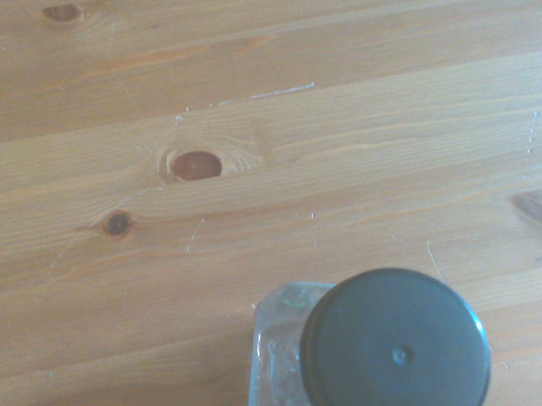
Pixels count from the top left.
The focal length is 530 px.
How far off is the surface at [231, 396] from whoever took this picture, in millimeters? I'd say 291 mm.
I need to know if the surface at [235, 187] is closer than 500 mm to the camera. yes
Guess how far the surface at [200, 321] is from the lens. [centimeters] That's 30.3 cm.
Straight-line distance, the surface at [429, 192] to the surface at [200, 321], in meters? It comes to 0.158 m.
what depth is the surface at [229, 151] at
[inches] About 13.2 in.
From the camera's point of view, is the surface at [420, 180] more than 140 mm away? yes
